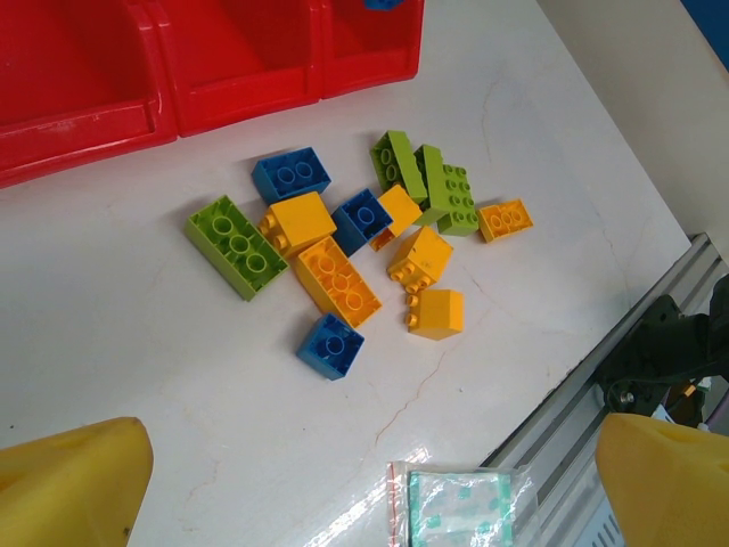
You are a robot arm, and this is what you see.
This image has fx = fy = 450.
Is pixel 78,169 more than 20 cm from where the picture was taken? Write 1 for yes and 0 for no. 1
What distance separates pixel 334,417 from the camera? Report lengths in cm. 30.0 cm.
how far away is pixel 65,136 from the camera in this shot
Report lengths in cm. 23.9 cm.
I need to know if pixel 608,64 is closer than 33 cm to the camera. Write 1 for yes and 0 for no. 0
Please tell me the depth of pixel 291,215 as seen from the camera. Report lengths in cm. 30.2 cm.
